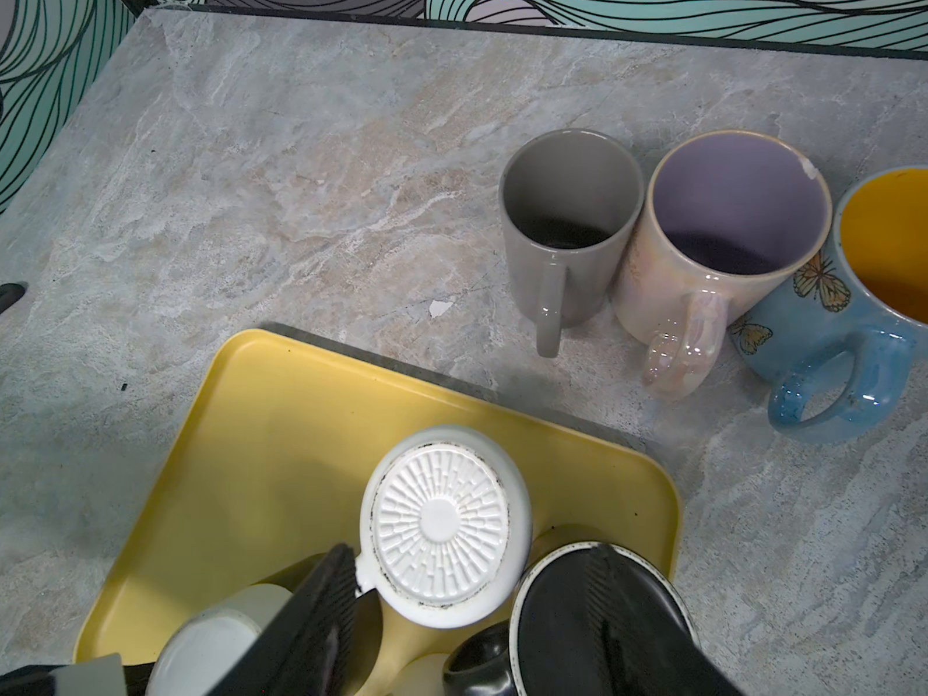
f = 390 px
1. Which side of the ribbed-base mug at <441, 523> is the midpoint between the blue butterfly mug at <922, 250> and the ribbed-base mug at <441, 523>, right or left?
right
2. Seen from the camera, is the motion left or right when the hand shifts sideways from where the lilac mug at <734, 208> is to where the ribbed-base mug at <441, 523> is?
left
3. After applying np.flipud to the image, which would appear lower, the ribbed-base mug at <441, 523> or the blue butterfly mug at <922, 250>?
the blue butterfly mug
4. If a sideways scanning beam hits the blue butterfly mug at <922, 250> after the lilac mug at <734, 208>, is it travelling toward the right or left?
right
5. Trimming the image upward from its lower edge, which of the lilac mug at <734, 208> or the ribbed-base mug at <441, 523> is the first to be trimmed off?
the ribbed-base mug
